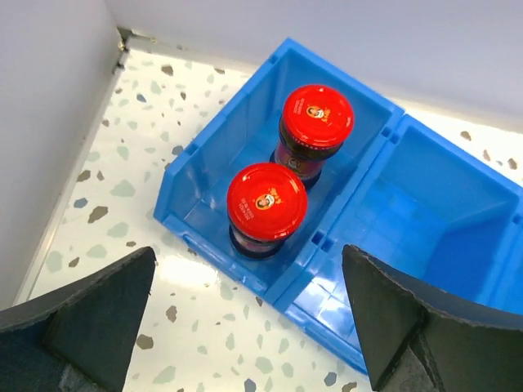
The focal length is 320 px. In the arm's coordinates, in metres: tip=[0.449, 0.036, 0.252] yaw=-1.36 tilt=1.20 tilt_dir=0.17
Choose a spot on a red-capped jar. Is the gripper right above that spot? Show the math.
Red-capped jar: pixel (265, 195)
Spot straight below the gripper: (239, 286)
Offset right in the image ≈ 0.018 m
Offset up in the image ≈ 0.064 m
Image right, in the arm's axes = (cos(yaw), sin(yaw)) = (cos(-1.36), sin(-1.36)) = (0.209, -0.978)
Image up, in the arm's axes = (-sin(yaw), cos(yaw)) = (0.978, 0.209)
Move = offset right × image right + offset up × image up = 0.018 × (0.209, -0.978) + 0.064 × (0.978, 0.209) = (0.066, -0.004) m
New position = tip + move = (0.449, 0.036) + (0.066, -0.004) = (0.515, 0.032) m
Distance to move = √(0.066² + (-0.004)²) = 0.066 m
Lined up (within 0.02 m)? 0.066 ≥ 0.02, so no
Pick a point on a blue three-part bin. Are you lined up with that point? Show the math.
Blue three-part bin: pixel (400, 193)
Spot straight below the gripper: (239, 286)
Offset right in the image ≈ 0.211 m
Offset up in the image ≈ 0.122 m
Image right, in the arm's axes = (cos(yaw), sin(yaw)) = (cos(-1.36), sin(-1.36)) = (0.209, -0.978)
Image up, in the arm's axes = (-sin(yaw), cos(yaw)) = (0.978, 0.209)
Move = offset right × image right + offset up × image up = 0.211 × (0.209, -0.978) + 0.122 × (0.978, 0.209) = (0.163, -0.181) m
New position = tip + move = (0.449, 0.036) + (0.163, -0.181) = (0.612, -0.145) m
Distance to move = √(0.163² + (-0.181)²) = 0.244 m
Lined up (within 0.02 m)? 0.244 ≥ 0.02, so no
